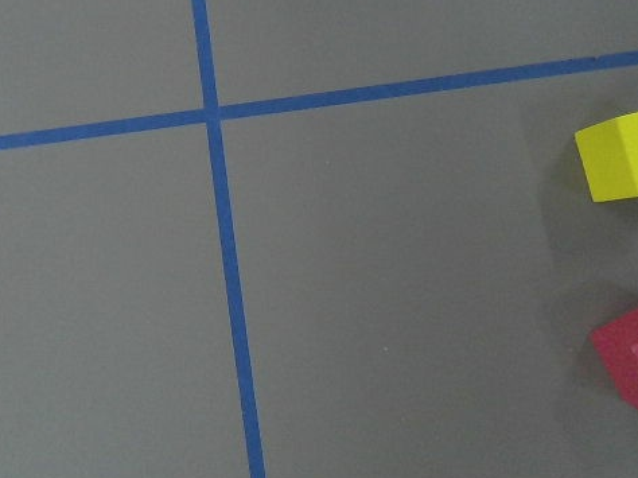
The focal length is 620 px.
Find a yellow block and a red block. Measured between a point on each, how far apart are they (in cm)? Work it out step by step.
Yellow block: at (618, 156), depth: about 39.7 cm
Red block: at (631, 356), depth: about 39.0 cm
Offset across the image: about 12.5 cm
Depth offset = 39.7 - 39.0 = 0.7 cm
Total distance = sqrt(offset across the image^2 + depth offset^2) = sqrt(12.5^2 + 0.7^2) = 12.5 cm
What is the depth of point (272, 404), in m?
0.427
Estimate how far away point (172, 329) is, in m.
0.435
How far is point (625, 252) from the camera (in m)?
0.432
